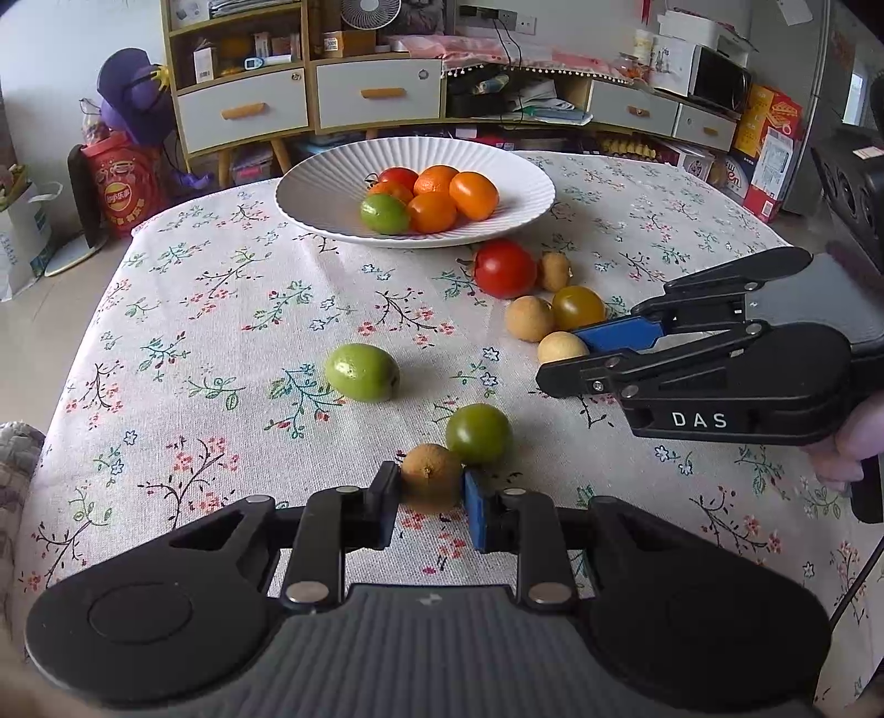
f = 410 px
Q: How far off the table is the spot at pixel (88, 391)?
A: 0 centimeters
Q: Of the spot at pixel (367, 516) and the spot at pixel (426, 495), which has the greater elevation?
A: the spot at pixel (367, 516)
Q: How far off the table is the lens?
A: 16 centimeters
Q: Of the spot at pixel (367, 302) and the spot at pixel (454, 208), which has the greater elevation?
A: the spot at pixel (454, 208)
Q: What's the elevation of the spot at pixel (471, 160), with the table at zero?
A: 3 centimeters
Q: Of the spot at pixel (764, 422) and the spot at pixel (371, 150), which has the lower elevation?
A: the spot at pixel (371, 150)
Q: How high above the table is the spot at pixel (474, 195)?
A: 4 centimeters
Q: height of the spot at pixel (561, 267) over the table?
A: 2 centimeters
